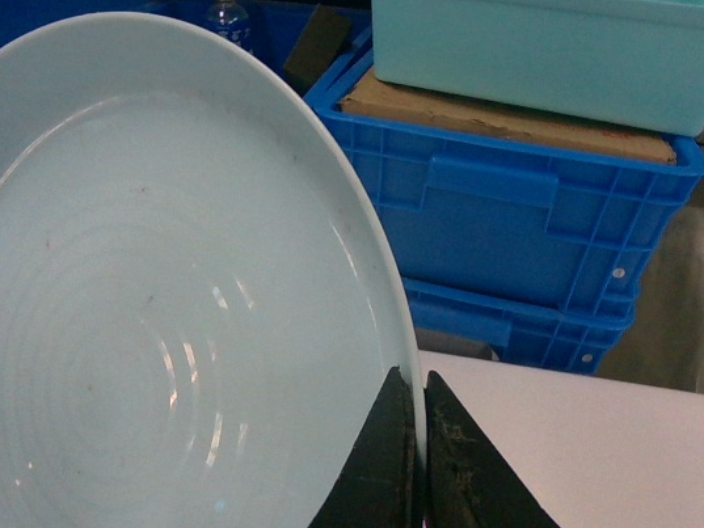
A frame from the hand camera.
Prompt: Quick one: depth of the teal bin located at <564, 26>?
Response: around 0.426 m

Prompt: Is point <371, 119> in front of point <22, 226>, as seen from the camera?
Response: no

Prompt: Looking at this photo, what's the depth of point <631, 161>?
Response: around 0.404 m

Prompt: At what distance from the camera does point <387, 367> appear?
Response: around 0.101 m

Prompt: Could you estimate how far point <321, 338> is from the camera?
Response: around 0.112 m

